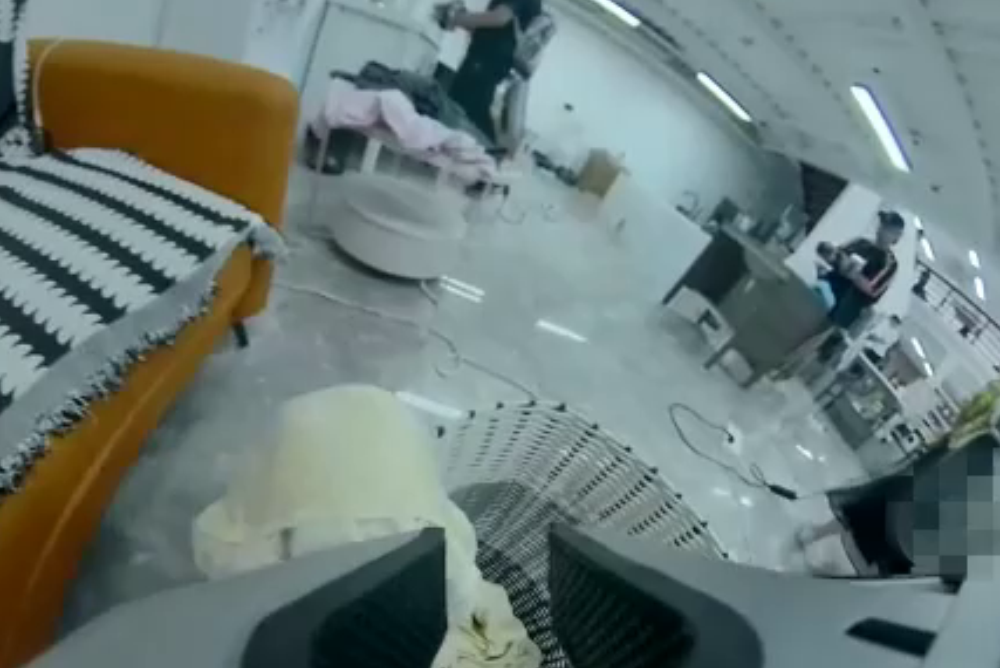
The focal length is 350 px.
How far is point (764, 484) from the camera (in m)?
1.209
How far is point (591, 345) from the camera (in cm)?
135.8
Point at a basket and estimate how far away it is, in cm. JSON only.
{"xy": [525, 467], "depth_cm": 40.0}
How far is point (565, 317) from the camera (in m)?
1.440
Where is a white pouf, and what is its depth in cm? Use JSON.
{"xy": [399, 226], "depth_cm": 92.2}
